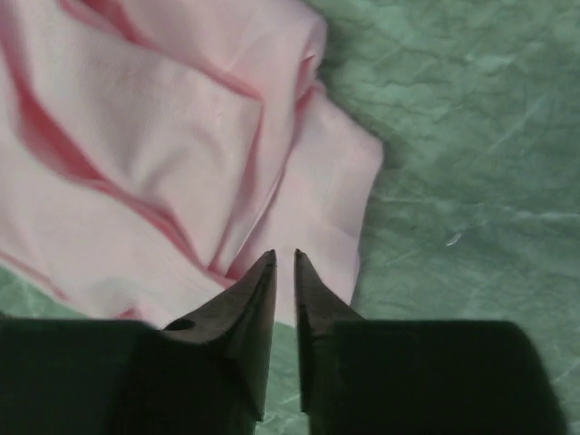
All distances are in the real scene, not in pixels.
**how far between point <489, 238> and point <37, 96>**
I'd say 8.9 inches.

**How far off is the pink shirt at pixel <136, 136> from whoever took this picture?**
Roughly 6.6 inches from the viewpoint.

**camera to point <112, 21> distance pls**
Close to 6.2 inches.

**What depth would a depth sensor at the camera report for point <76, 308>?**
9.4 inches or so.

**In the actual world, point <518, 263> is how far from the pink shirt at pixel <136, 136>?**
Best guess: 7.8 inches.

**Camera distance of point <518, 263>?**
Maybe 7.1 inches.

